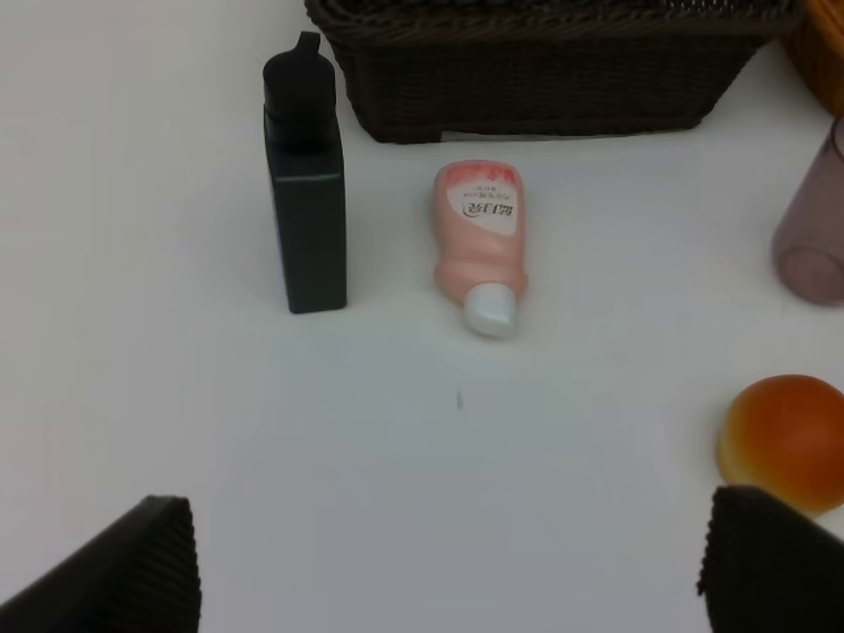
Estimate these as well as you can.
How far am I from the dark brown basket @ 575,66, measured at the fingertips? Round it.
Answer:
approx 42 cm
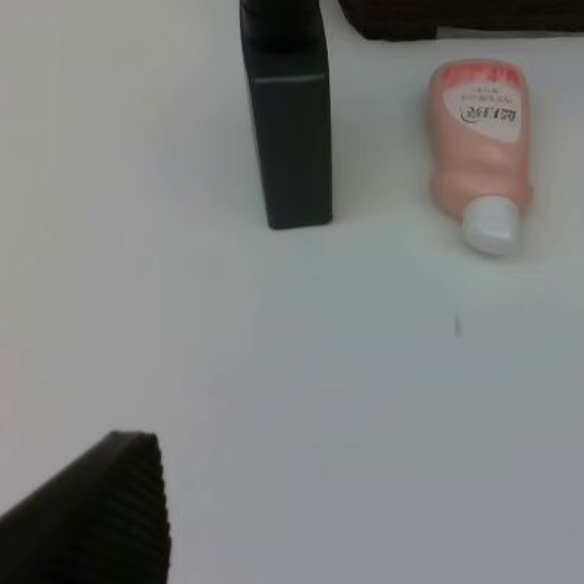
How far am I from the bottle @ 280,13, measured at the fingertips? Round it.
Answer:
approx 27 cm
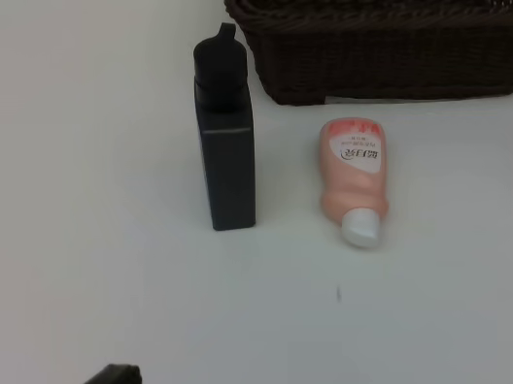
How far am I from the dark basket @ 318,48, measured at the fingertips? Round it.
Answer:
approx 39 cm
